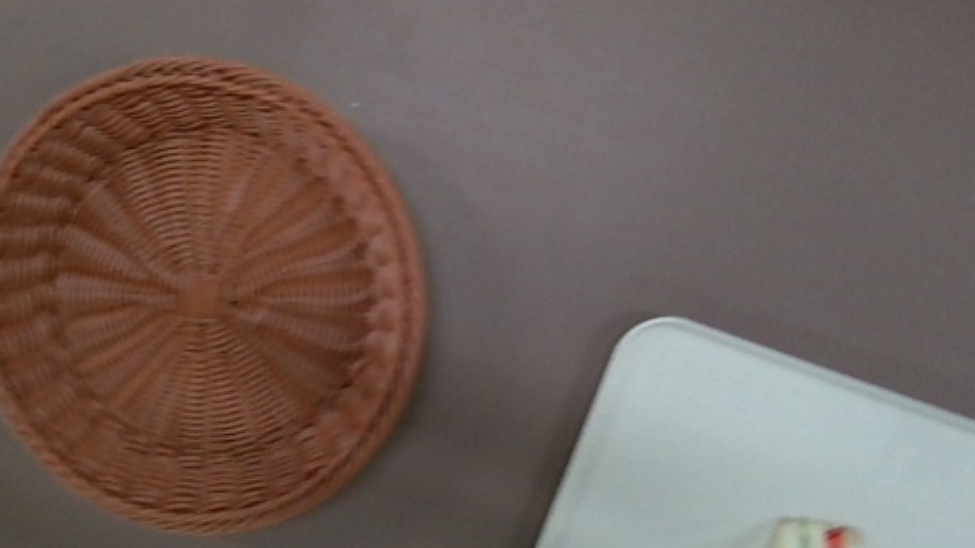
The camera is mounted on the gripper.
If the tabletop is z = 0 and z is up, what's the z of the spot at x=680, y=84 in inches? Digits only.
0.0
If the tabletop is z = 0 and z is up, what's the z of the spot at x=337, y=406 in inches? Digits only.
0.9
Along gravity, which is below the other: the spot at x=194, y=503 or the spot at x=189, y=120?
spot at x=189, y=120
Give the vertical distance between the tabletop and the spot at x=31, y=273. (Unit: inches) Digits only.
1.0
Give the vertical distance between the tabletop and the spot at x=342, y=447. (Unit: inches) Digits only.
1.9
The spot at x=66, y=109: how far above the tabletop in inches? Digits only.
2.3
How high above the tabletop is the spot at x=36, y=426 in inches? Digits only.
1.9
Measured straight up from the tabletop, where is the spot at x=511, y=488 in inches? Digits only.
0.0
